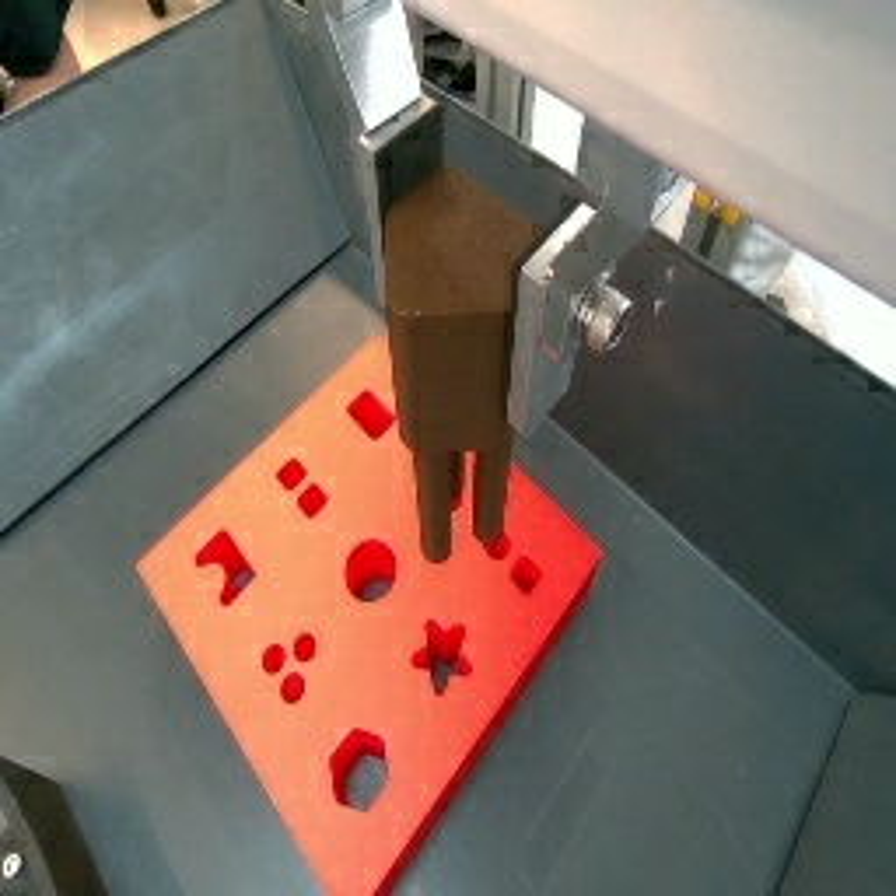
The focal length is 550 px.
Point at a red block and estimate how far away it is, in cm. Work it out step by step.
Location: (299, 593)
Endpoints: (223, 480), (485, 742)
Apparent size = sqrt((485 - 223)^2 + (742 - 480)^2) = 371 px
Physical size: about 23.2 cm
Depth = focal length * physical size / apparent size = 550 * 23.2 / 371 = 34.4 cm
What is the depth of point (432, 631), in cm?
36.0
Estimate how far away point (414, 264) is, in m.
0.126
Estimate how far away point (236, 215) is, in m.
0.524
